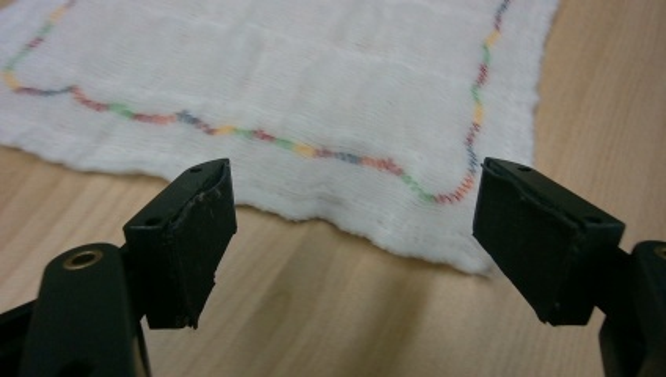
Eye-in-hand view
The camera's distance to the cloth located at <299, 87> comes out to 16cm.
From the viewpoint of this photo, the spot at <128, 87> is 16cm away.
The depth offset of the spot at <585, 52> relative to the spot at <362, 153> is 3cm.
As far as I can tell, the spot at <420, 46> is 18cm from the camera.
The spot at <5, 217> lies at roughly 13cm from the camera.
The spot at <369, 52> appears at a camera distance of 17cm.
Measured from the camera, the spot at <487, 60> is 18cm away.
